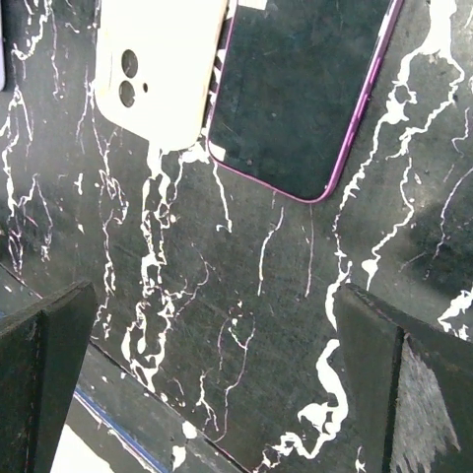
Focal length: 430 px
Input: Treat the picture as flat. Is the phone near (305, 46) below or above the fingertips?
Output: Above
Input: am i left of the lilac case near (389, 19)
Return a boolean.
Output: True
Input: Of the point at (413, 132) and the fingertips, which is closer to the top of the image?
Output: The point at (413, 132)
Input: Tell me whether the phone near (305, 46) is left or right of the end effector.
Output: right
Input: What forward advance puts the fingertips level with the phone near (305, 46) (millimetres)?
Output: 98
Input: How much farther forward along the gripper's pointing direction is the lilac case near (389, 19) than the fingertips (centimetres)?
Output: 8.8
